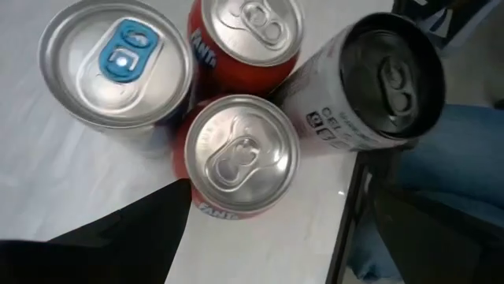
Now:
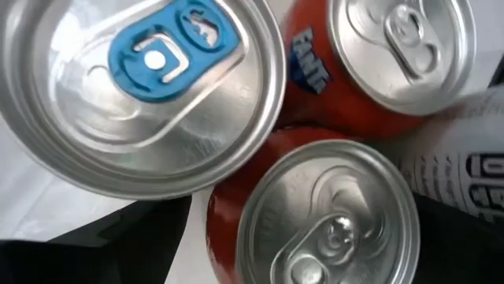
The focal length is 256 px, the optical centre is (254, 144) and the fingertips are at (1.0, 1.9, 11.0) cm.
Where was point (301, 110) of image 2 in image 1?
[212, 83]
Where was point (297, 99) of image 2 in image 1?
[205, 76]
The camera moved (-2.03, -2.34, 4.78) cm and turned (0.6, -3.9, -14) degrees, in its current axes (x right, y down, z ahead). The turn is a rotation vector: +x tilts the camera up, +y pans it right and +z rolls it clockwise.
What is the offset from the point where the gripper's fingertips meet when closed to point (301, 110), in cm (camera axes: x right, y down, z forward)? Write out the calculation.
In image 1: (212, 83)
Lens distortion: small
Corrected for the turn = (212, 83) rotated by (-0.6, 3.9, 14) degrees = (245, 80)
Disparity in x = 245 - 301 = -56 px
Pixels from centre = 245 - 254 = -9 px
Depth = (focal length × move right - pixels from centre × move ahead) / disparity = (256 × (-2.03) - (-9) × 4.78) / (-56) = (-519.68 - (-43.02)) / (-56) = -476.66 / (-56) = 8.5 cm
Right of the camera = (x - centre x) × depth / focal length = (301 - 254) × 8.5 / 256 = 1.6 cm
Down from the camera = (y - centre y) × depth / focal length = (110 - 144) × 8.5 / 256 = -1.1 cm
Offset = (right, down, depth) - fingertips = (1.6, -1.1, 8.5) - (1.0, 1.9, 11.0) = (0.6, -3.0, -2.5) cm
Between the fingers? no
